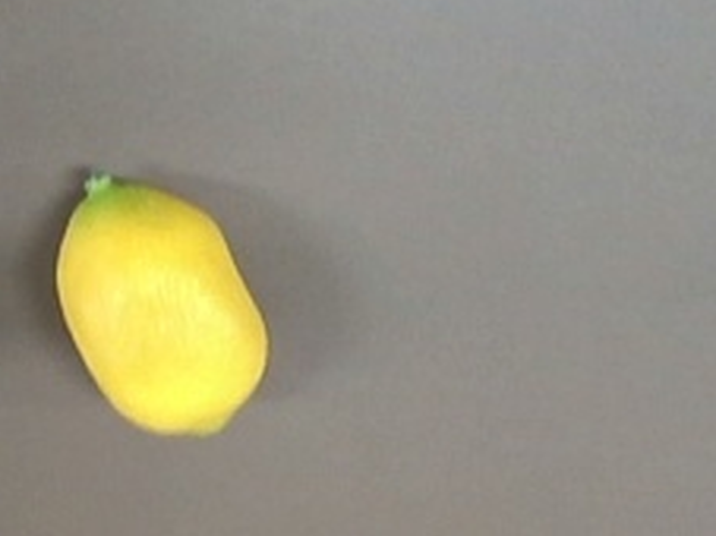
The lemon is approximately 0.055 m in width.
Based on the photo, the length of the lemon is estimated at 0.093 m.
